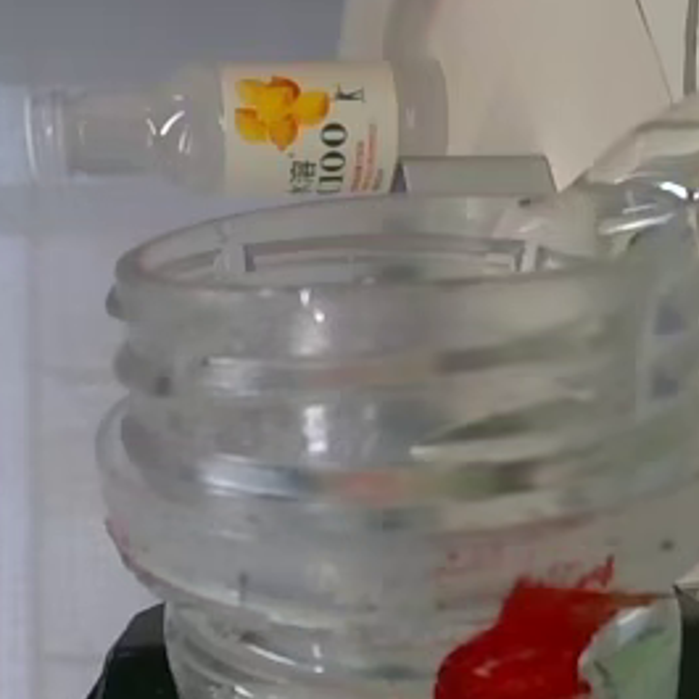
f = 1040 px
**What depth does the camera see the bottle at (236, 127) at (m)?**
0.476 meters

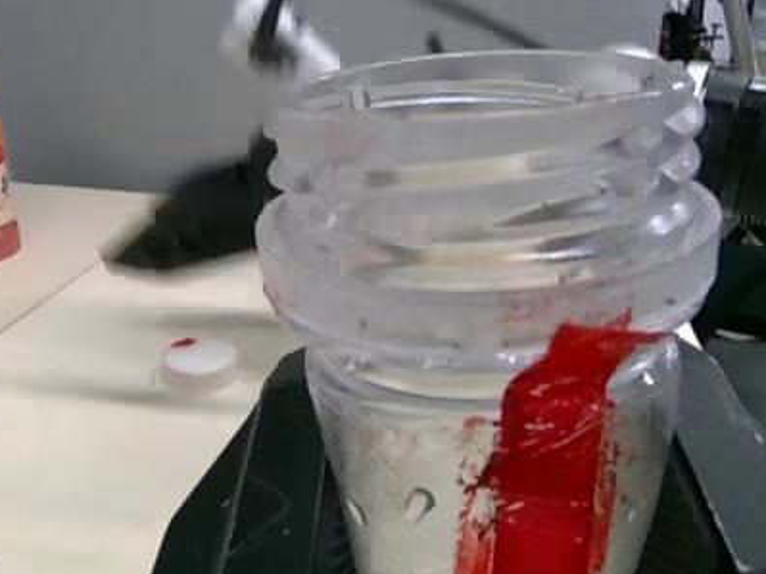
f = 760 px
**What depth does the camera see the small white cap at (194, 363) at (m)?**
0.379 meters

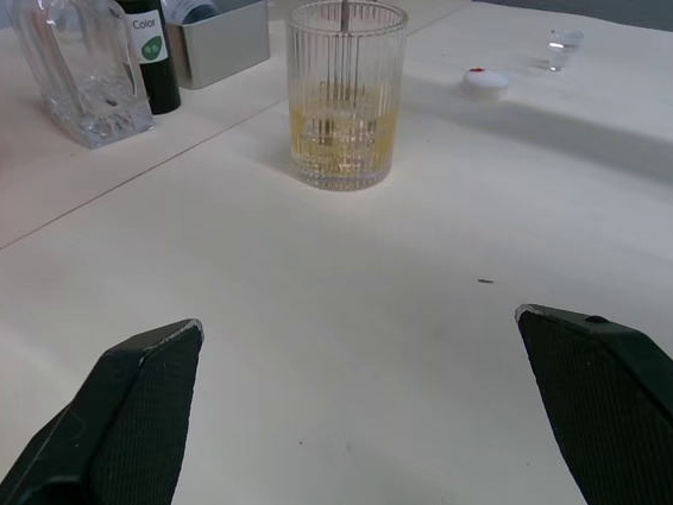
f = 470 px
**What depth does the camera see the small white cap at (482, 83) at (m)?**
0.401 meters

